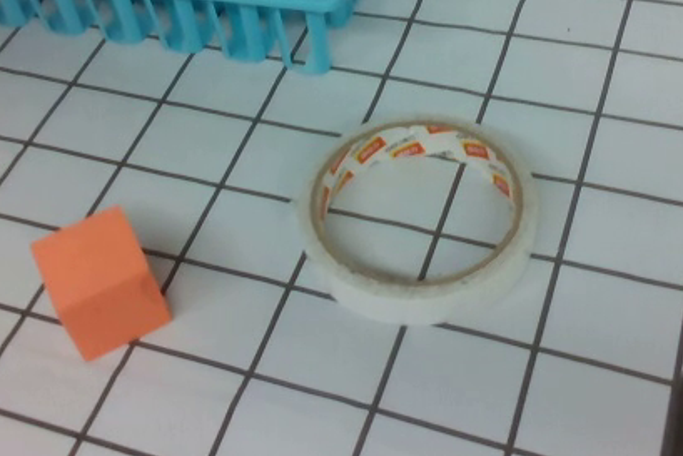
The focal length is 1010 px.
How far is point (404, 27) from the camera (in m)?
0.489
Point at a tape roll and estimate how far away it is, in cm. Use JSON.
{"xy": [381, 296], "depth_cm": 37.0}
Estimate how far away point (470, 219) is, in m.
0.410
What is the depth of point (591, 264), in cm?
39.2
